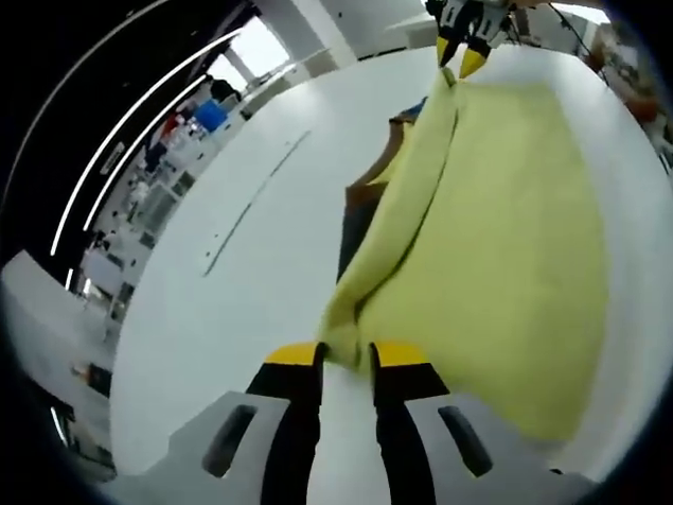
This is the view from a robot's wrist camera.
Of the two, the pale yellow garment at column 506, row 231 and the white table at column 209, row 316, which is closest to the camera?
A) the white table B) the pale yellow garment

B

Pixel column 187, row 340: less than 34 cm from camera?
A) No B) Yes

B

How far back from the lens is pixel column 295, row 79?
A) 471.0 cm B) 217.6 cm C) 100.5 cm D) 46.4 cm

B

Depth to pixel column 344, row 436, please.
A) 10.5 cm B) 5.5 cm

A

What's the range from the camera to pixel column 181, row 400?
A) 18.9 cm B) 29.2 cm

A

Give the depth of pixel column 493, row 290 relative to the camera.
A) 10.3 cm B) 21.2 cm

A

